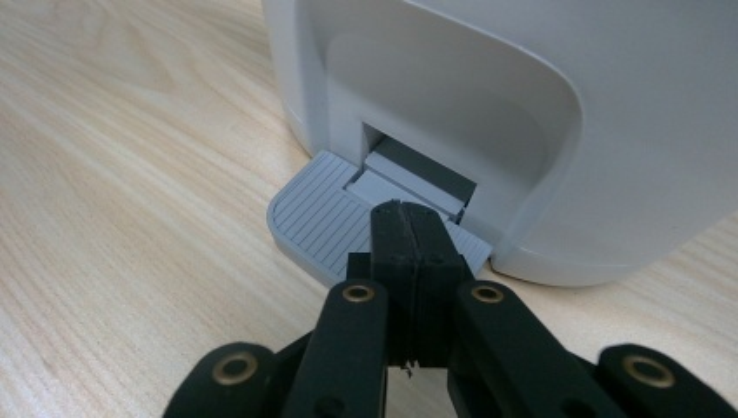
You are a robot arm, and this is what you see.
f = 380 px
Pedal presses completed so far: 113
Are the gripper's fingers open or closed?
The gripper's fingers are closed together.
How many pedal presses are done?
113 pedal presses have been completed so far.
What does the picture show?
A black gripper is positioned over a ribbed grey pedal at the base of a pale grey plastic object on a light wood-grain surface.
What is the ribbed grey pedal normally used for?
It is normally pressed with a foot to work the thing it is attached to, such as opening a bin's lid.
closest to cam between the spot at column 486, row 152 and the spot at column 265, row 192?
Between the spot at column 486, row 152 and the spot at column 265, row 192, the one more in the foreground is the spot at column 486, row 152.
